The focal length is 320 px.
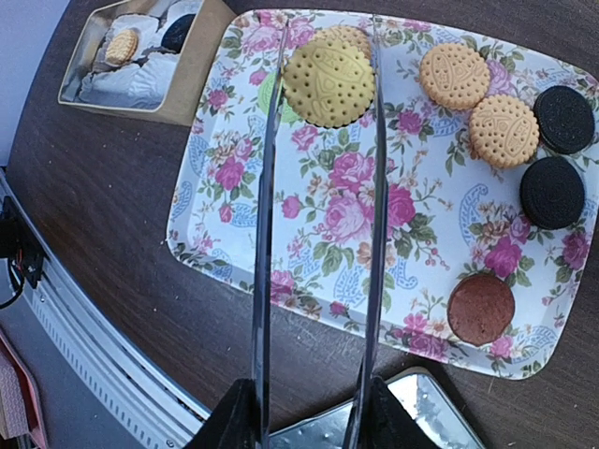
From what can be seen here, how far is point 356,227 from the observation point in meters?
0.21

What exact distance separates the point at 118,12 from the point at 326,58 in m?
0.29

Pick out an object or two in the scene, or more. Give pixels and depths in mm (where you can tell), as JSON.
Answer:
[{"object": "yellow cookie", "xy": [328, 79], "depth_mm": 141}, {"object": "floral tray", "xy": [310, 214], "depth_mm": 215}, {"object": "green cookie", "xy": [268, 92]}]

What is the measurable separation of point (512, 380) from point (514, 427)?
4.4 centimetres

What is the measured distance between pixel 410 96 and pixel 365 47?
4.6 cm

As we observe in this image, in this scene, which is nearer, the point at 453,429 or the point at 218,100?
the point at 453,429

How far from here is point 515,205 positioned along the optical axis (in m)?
0.17

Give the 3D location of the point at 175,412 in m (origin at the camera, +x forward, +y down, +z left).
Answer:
(0.263, 0.191, 0.130)

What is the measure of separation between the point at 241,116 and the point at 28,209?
408mm

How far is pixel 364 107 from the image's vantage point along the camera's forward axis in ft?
0.48

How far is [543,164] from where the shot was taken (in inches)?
6.13

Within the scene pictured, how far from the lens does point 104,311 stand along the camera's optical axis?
29.5 centimetres

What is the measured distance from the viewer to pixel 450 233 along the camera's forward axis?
0.611 ft

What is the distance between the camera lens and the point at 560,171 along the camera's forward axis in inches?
5.96

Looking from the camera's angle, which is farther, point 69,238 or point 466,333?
point 69,238

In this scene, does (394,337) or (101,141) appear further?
(101,141)

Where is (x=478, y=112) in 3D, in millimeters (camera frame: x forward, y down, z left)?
(170, -68, -109)

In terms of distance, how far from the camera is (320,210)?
0.21m
